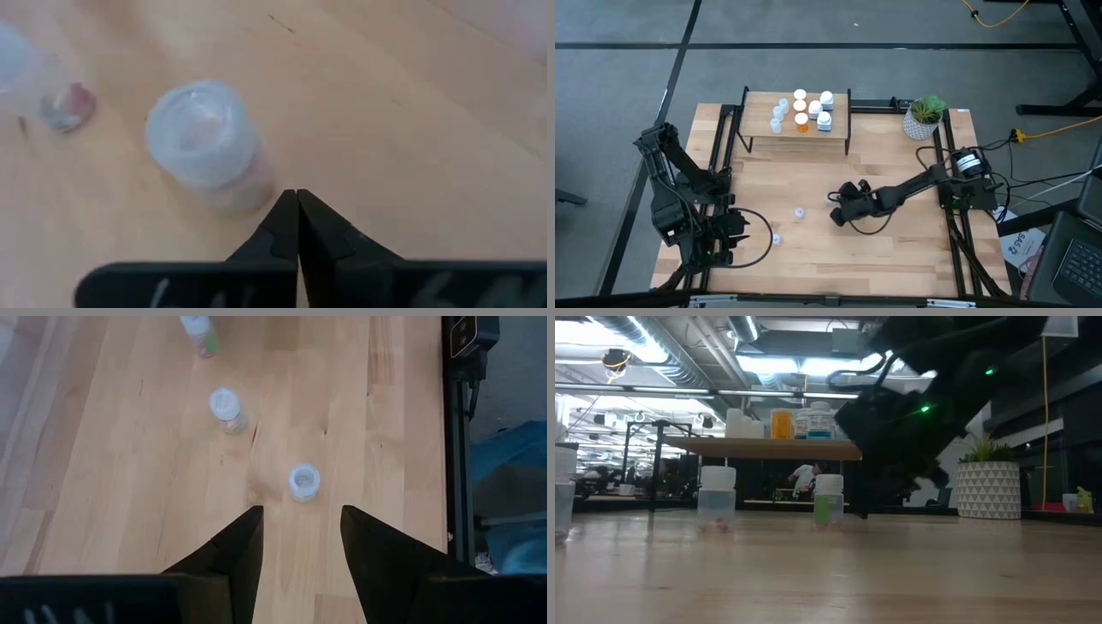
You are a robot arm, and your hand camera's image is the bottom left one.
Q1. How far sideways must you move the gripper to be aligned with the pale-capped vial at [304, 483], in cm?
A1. right 1.9

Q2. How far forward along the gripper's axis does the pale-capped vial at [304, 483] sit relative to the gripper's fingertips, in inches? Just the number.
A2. 6.7

